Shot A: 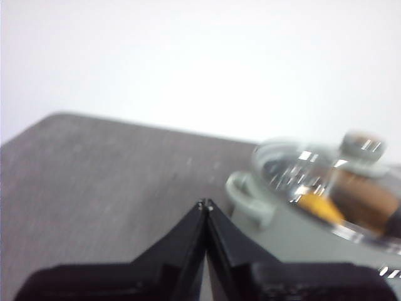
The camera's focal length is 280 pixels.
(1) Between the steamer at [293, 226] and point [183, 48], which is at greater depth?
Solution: Point [183, 48] is further.
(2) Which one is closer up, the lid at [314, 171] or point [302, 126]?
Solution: The lid at [314, 171] is nearer.
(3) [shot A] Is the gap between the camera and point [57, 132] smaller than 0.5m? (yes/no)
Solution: No.
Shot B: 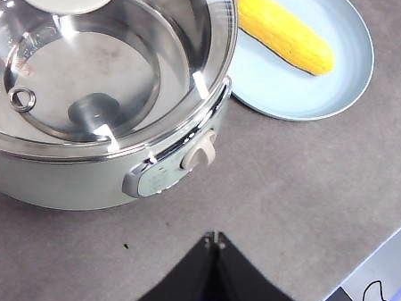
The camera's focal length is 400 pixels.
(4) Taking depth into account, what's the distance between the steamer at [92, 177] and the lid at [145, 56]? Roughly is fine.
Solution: approx 0.16m
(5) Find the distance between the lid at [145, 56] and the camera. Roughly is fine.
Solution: Its depth is about 0.40m.
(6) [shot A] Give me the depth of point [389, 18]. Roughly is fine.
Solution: That's 0.71m.
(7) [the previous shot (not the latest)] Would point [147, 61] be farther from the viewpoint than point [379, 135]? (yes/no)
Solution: No.
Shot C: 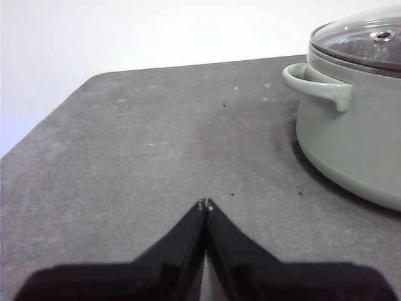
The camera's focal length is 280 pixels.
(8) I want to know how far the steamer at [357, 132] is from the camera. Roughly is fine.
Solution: The steamer at [357, 132] sits about 0.24m away.
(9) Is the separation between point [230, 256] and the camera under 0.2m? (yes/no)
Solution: Yes.
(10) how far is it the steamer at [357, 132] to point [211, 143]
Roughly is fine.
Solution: Estimated: 0.21m.
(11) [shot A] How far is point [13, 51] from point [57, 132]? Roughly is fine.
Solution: They're about 0.24m apart.
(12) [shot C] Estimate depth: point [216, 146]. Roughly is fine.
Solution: Roughly 0.40m.
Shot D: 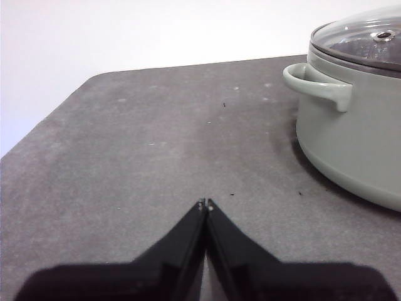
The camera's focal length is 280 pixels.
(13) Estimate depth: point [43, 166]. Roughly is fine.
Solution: Its depth is about 0.40m.
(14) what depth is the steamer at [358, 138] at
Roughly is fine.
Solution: 0.24m from the camera.
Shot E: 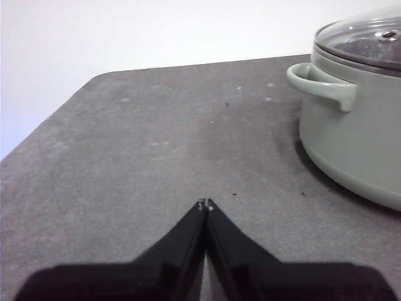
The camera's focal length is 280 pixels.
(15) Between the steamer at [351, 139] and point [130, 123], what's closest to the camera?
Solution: The steamer at [351, 139] is closer.
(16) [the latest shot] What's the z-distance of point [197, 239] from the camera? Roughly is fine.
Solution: Looks like 0.10m.
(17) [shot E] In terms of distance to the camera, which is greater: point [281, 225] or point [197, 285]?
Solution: My answer is point [281, 225].
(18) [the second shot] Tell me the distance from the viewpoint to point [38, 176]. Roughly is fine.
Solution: Around 0.27m.
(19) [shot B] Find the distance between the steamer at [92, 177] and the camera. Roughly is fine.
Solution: That's 0.27m.
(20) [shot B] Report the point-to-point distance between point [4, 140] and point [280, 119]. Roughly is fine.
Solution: The distance is about 0.27m.
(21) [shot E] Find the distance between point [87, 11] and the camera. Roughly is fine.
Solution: Its depth is about 0.69m.
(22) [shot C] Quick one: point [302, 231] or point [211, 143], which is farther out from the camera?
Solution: My answer is point [211, 143].
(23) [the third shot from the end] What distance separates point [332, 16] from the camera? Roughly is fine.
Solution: About 0.71m.
